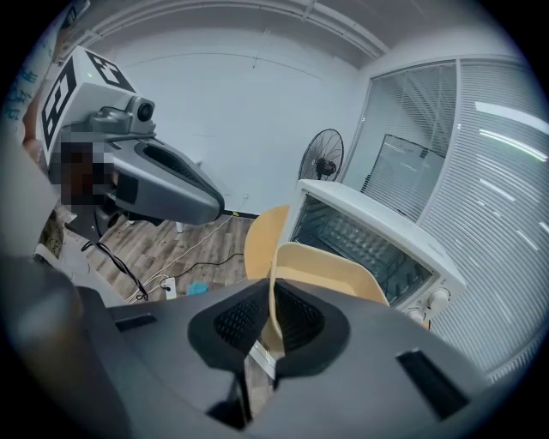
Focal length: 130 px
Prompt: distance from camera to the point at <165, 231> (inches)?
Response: ~49.6 in

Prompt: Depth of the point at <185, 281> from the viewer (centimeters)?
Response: ~88.3 cm

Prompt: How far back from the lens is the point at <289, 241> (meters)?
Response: ~0.378 m

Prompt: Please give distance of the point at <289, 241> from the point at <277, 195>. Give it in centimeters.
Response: ~154.7 cm

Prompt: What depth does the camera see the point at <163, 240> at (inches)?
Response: ~45.2 in

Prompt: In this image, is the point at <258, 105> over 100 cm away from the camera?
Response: yes

